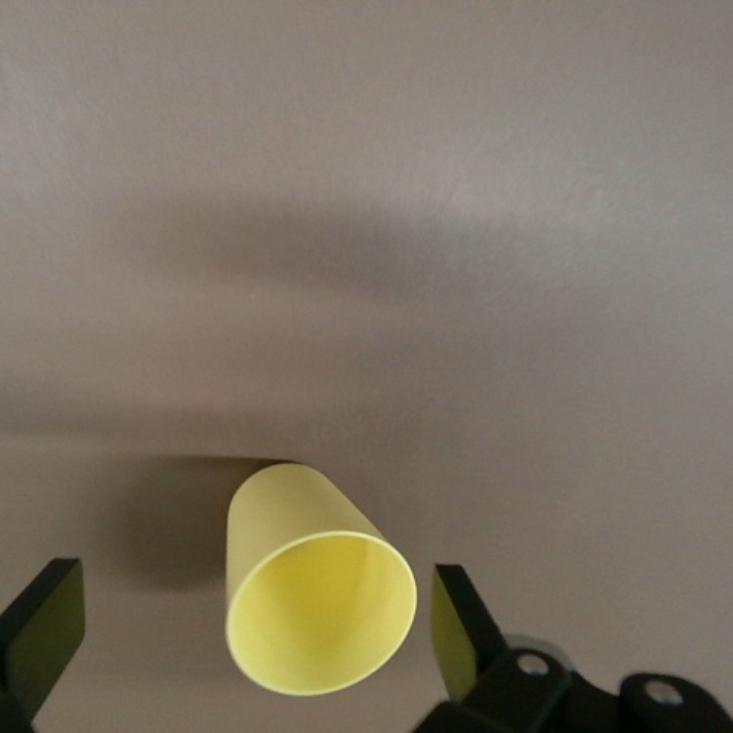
1. open gripper how much for the cup?
0.075m
